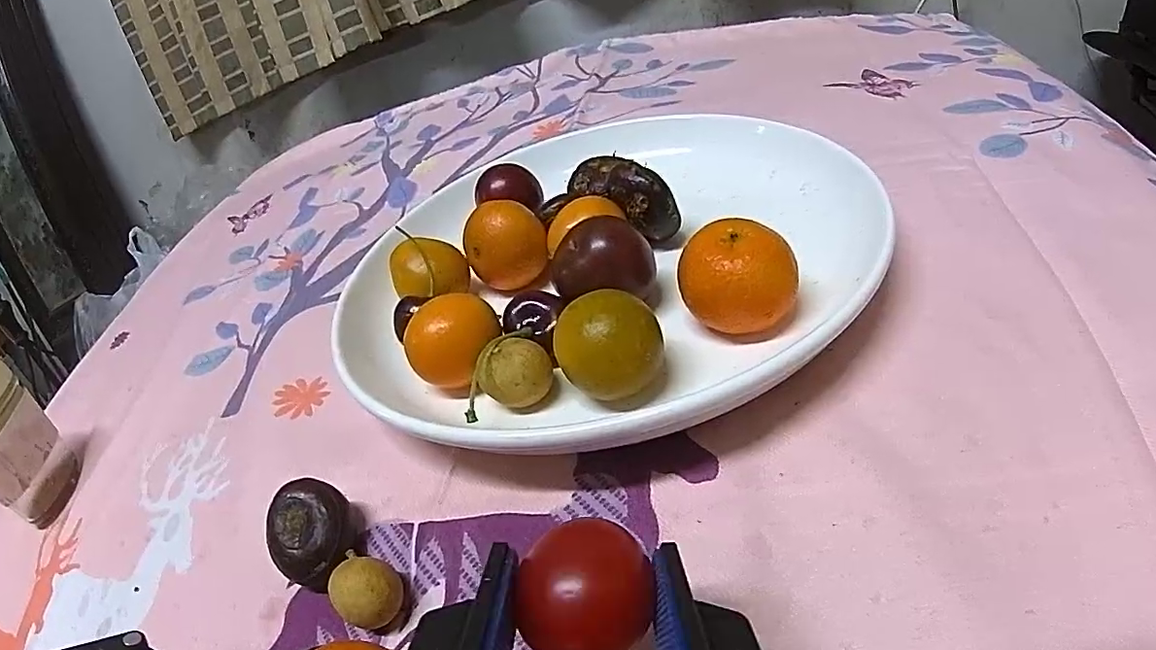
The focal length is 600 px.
(1) Can you tell me whether the dark purple fruit at <600, 250> or the red tomato at <584, 583> is closer to the camera?
a) the red tomato
b) the dark purple fruit
Solution: a
(2) What width must the gripper clear to close on the red tomato at <584, 583>?
a) 3 centimetres
b) 6 centimetres
Solution: a
(3) What's the z-distance of the white oval plate at <789, 180> from the camera?
a) 29 centimetres
b) 52 centimetres
Solution: a
